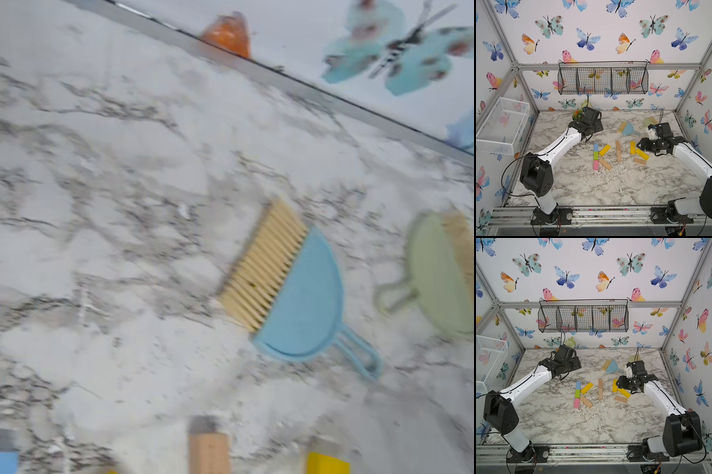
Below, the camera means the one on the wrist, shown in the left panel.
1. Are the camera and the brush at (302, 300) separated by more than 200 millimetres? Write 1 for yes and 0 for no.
1
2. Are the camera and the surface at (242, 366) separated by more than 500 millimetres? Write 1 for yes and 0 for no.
0
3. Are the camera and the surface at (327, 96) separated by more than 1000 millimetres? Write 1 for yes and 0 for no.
0
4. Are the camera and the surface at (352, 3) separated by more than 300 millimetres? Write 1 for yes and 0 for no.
1
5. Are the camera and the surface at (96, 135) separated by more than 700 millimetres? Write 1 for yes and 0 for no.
0
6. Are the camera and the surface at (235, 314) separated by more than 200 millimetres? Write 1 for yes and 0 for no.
1
